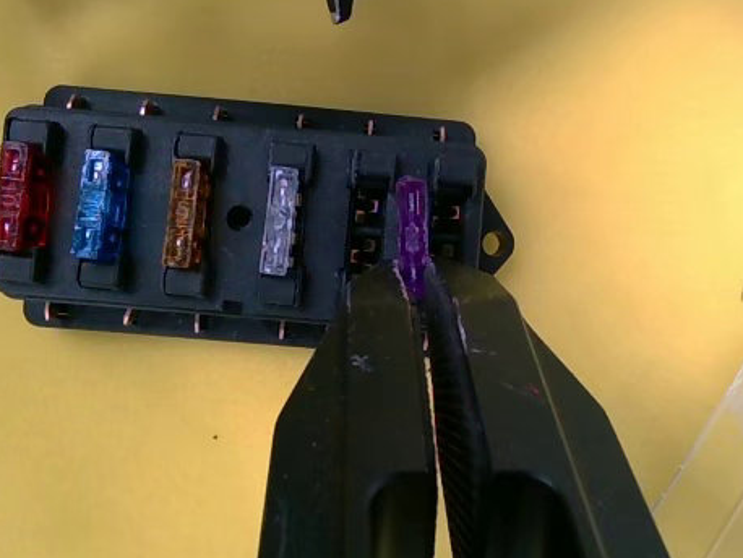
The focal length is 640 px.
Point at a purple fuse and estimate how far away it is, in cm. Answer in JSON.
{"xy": [412, 193], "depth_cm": 10.9}
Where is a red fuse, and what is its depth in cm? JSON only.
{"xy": [23, 185], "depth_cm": 11.9}
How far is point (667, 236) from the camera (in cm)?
15.0
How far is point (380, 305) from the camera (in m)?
0.077
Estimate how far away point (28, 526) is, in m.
0.143
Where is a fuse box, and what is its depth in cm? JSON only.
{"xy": [261, 206], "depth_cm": 12.5}
